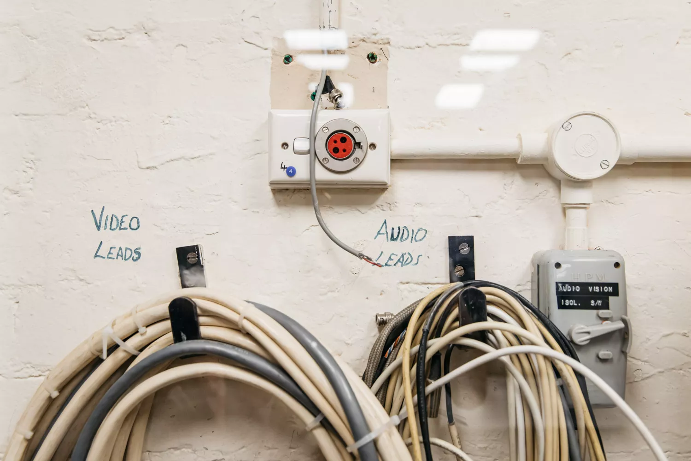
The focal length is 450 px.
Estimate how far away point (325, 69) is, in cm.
43.9
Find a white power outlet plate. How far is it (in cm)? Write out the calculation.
Pixel: (325, 177)
Endpoints: (269, 150), (389, 149)
Size in pixels = sqrt((389 - 269)^2 + (150 - 149)^2) = 120 px
Physical size: about 11.7 cm
Distance = focal length * physical size / size in pixels = 450 * 11.7 / 120 = 43.9 cm
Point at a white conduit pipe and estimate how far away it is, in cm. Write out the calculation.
Pixel: (456, 148)
Endpoints: (391, 148), (519, 146)
Size in pixels = sqrt((519 - 391)^2 + (148 - 146)^2) = 128 px
Physical size: about 12.7 cm
Distance = focal length * physical size / size in pixels = 450 * 12.7 / 128 = 44.6 cm
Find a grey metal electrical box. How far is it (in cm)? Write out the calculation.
Pixel: (588, 310)
Endpoints: (560, 249), (623, 397)
Size in pixels = sqrt((623 - 560)^2 + (397 - 249)^2) = 161 px
Physical size: about 14.8 cm
Distance = focal length * physical size / size in pixels = 450 * 14.8 / 161 = 41.4 cm
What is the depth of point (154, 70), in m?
0.468
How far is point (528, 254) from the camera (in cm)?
44.9
